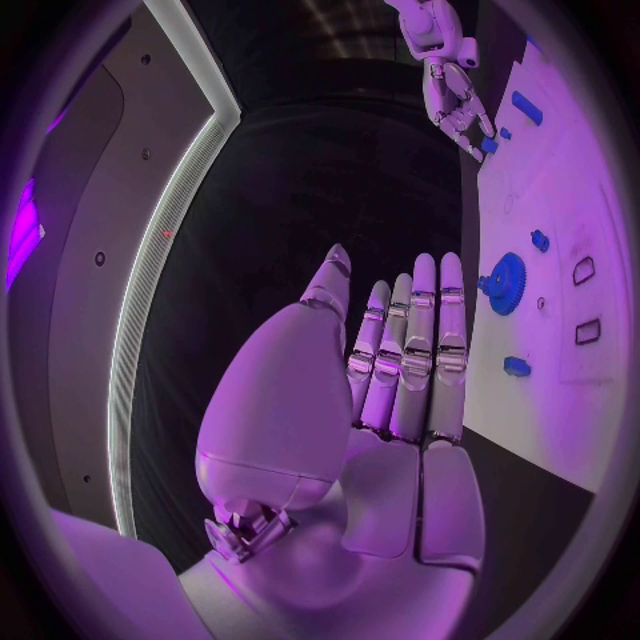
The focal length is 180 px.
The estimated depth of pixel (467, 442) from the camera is 159 millimetres.
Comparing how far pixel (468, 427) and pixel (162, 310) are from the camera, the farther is pixel (162, 310).
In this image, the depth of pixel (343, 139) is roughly 764 millimetres.
